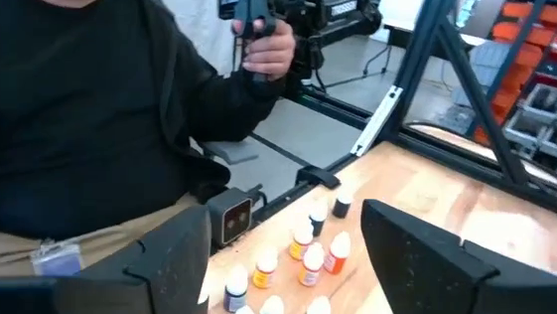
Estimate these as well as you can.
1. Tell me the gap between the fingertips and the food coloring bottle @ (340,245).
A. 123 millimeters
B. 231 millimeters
B
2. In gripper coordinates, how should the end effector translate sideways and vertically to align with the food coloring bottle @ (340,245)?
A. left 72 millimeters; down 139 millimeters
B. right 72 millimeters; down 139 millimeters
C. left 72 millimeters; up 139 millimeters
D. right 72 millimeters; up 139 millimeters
B
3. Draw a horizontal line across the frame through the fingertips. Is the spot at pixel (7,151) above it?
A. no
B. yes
B
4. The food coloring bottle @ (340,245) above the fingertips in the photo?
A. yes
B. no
B
